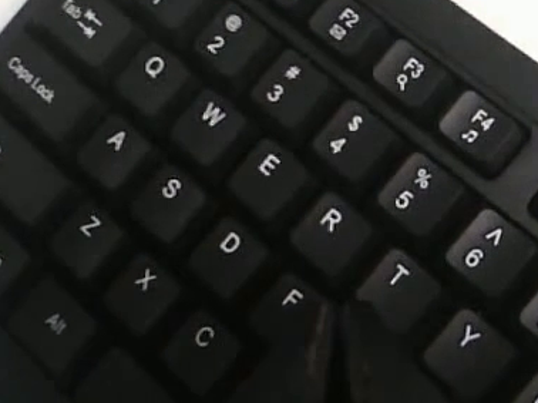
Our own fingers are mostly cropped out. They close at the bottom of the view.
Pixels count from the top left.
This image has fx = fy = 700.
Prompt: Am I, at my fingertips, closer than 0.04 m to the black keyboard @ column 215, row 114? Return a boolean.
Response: false

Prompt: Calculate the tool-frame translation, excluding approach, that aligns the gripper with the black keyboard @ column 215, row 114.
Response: 0.027 m to the left, then 0.034 m up

